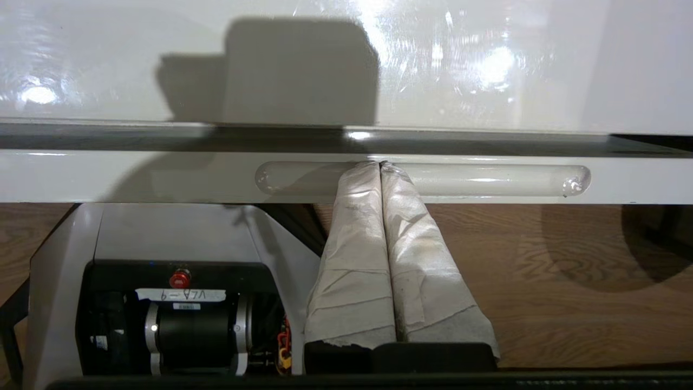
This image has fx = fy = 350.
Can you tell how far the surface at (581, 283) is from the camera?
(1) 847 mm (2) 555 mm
(1)

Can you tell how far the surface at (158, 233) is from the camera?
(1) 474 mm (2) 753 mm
(1)

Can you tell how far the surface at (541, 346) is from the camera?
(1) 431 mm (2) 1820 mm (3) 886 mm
(3)

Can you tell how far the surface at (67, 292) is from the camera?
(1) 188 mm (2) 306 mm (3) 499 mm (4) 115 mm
(3)

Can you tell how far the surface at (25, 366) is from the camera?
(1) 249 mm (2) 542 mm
(2)

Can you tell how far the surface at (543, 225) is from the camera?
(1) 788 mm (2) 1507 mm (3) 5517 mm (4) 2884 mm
(1)

